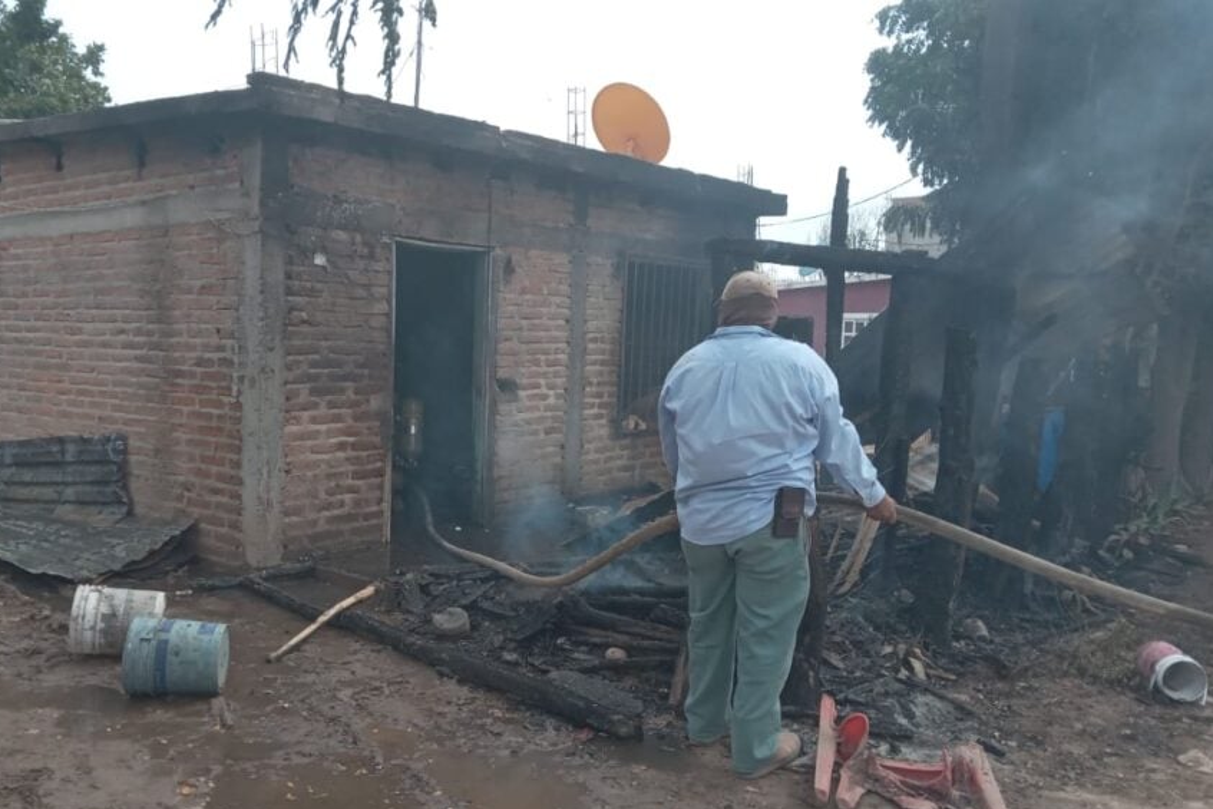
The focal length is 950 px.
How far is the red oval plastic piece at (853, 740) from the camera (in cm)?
414.1
